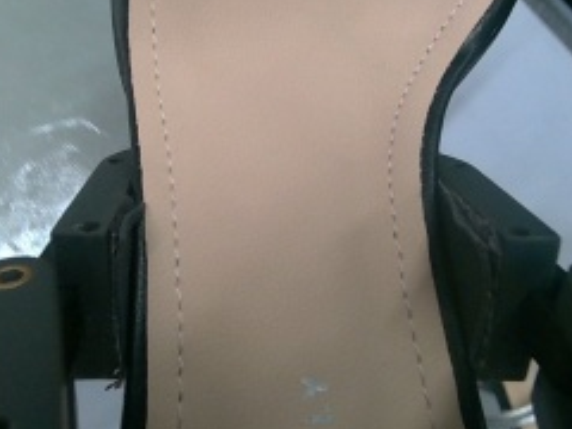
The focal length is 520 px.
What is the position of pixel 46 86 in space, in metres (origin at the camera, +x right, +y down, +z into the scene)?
(-0.166, -0.088, 0.344)

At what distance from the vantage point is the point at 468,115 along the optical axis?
1.486 feet

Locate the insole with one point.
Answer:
(282,125)

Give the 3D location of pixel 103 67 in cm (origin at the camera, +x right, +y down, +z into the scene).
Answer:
(-13.1, -10.5, 35.9)

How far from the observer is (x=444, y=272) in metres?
0.08

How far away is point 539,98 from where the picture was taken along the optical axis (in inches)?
19.00

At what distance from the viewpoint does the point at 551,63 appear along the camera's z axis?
49.9 centimetres

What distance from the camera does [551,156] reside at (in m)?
0.47

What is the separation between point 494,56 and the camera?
0.48 m

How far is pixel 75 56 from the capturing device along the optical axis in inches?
13.96

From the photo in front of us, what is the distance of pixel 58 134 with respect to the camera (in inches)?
13.33

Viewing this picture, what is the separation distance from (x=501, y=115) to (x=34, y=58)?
384 mm
